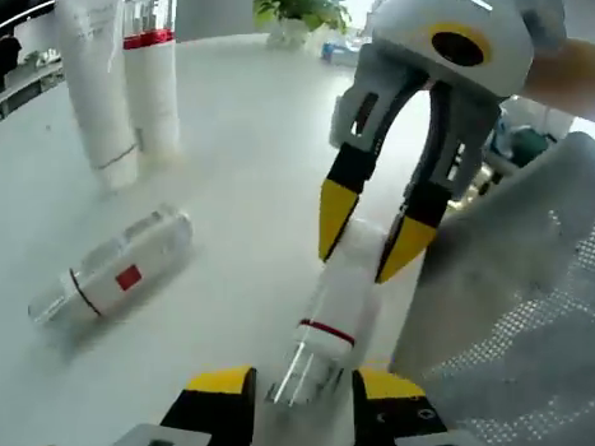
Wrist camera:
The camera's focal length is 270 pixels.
Q1. depth from camera for the tall white tube at 100,82
a. 12 inches
b. 2 inches
c. 5 inches
d. 1 inch
A1. c. 5 inches

Q2. depth from camera for the round white counter at 228,156
a. 16 inches
b. 10 inches
A2. b. 10 inches

Q3. depth from camera for the red-banded bottle at 149,74
a. 2 inches
b. 7 inches
c. 4 inches
d. 1 inch
A3. b. 7 inches

Q4. depth from camera for the red label at 131,277
a. 2 inches
b. 5 inches
c. 3 inches
A4. b. 5 inches

Q5. depth from camera for the surface at 266,110
a. 33 inches
b. 21 inches
c. 14 inches
d. 9 inches
A5. c. 14 inches

Q6. depth from camera for the surface at 152,261
a. 11 inches
b. 3 inches
c. 21 inches
d. 6 inches
A6. d. 6 inches

Q7. For this image, determine the depth of the surface at 129,121.
a. 7 inches
b. 12 inches
A7. a. 7 inches

Q8. Say whether the surface at 101,363 is located less than 10 inches from the camera that shot this.
a. Yes
b. No
A8. a. Yes

